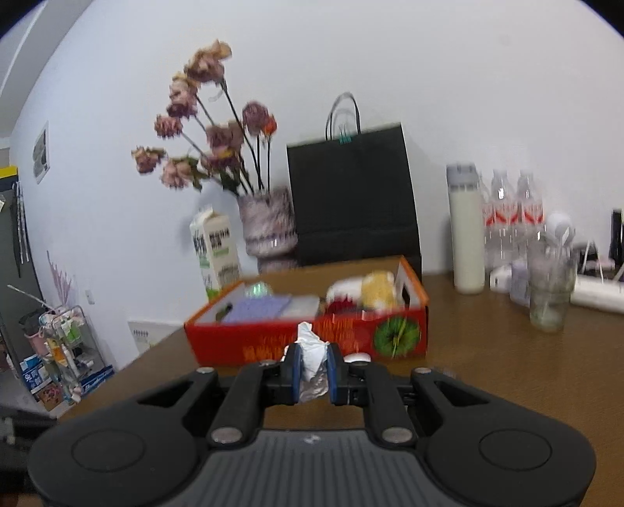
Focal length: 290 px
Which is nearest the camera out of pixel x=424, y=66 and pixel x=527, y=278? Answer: pixel x=527, y=278
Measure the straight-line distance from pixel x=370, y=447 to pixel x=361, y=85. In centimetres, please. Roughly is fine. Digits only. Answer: 69
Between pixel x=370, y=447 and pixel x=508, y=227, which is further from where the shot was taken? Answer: pixel x=508, y=227
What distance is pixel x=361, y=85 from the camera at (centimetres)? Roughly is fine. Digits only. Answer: 54
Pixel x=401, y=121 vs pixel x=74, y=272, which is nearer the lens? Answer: pixel x=401, y=121
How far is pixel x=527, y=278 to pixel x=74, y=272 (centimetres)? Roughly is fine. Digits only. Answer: 194
